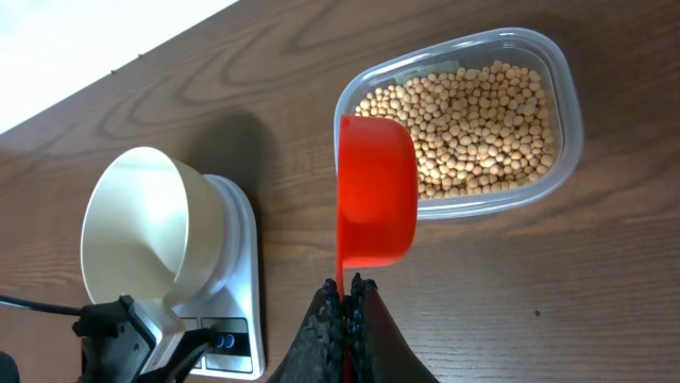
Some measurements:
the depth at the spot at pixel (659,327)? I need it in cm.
About 22.0 cm from the camera.
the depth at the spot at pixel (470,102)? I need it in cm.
About 24.6 cm from the camera.
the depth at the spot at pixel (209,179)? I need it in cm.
About 39.1 cm from the camera.
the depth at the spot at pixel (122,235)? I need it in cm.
About 38.9 cm from the camera.
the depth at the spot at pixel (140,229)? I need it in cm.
About 40.1 cm from the camera.
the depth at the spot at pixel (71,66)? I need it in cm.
About 56.6 cm from the camera.
